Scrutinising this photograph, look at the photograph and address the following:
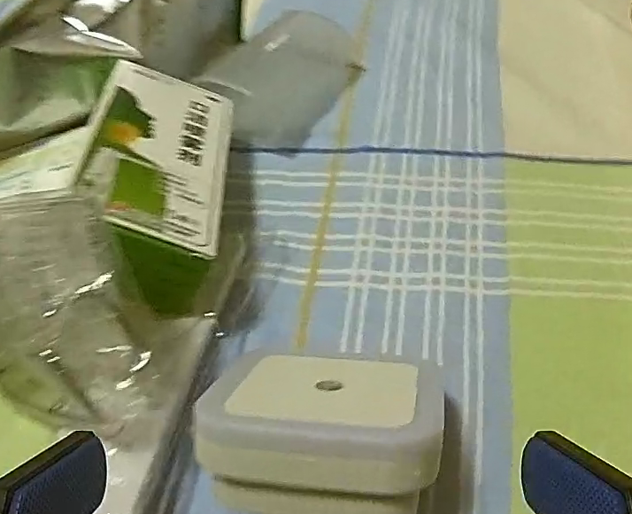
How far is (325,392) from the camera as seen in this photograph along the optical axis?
17.5 cm

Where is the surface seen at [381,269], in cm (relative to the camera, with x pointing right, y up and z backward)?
(2.5, -0.5, -25.3)

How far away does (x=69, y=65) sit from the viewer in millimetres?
276

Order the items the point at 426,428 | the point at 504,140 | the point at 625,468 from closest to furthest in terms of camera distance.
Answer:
the point at 426,428
the point at 625,468
the point at 504,140

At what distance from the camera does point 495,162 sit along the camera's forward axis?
11.14 inches

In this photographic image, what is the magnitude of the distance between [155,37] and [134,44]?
0.010 m

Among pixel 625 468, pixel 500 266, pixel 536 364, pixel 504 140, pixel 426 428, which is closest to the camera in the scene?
pixel 426 428

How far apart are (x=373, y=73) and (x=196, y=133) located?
0.114m

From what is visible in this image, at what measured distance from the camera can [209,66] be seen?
0.325 metres

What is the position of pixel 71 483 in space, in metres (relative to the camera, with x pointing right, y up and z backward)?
(-0.043, -0.039, -0.105)

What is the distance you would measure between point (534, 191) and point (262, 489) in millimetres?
176

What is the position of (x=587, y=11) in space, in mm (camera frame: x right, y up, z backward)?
(162, 147, -354)

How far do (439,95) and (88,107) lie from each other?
16.8cm

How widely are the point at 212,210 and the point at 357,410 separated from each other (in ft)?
0.324

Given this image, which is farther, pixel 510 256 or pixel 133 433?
pixel 510 256

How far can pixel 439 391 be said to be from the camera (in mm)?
174

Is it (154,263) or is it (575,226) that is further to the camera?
(575,226)

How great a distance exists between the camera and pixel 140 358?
0.634 feet

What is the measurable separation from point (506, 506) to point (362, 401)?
0.213ft

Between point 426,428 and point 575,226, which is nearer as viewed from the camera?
point 426,428

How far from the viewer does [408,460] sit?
0.150 metres

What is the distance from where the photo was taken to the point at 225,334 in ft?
0.789

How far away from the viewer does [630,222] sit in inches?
10.02
